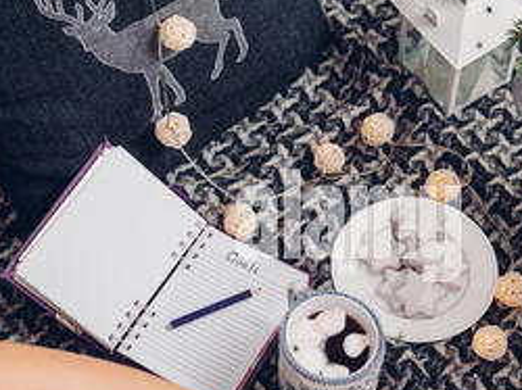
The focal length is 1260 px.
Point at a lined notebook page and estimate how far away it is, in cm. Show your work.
Location: (109, 247)
Endpoints: (61, 313), (157, 180)
Span in the image = sqrt((157 - 61)^2 + (313 - 180)^2) = 164 px
Real span: about 16.4 cm
Depth = focal length * real span / span in the image = 1260 * 16.4 / 164 = 126.0 cm
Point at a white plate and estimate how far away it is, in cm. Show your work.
Location: (368, 282)
Endpoints: (337, 238), (491, 295)
Span in the image = sqrt((491 - 337)^2 + (295 - 238)^2) = 164 px
Real span: about 16.8 cm
Depth = focal length * real span / span in the image = 1260 * 16.8 / 164 = 129.1 cm
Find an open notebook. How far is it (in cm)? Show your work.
Location: (153, 278)
Endpoints: (49, 213), (268, 347)
Span in the image = sqrt((268 - 49)^2 + (347 - 213)^2) = 257 px
Real span: about 25.6 cm
Depth = focal length * real span / span in the image = 1260 * 25.6 / 257 = 125.5 cm
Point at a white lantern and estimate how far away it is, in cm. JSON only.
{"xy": [458, 28], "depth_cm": 129.4}
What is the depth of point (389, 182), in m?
1.37
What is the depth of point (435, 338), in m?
1.26
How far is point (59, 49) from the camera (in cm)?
122.5
